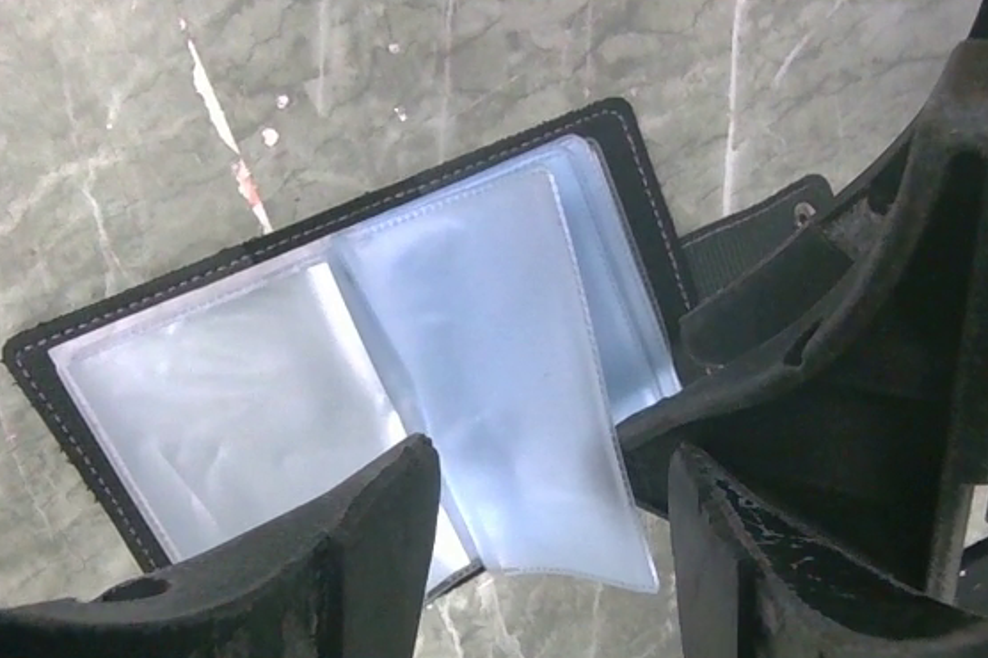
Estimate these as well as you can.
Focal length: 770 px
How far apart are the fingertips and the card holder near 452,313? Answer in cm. 5.5 centimetres
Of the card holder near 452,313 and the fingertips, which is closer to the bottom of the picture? the fingertips
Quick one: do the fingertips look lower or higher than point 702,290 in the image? lower
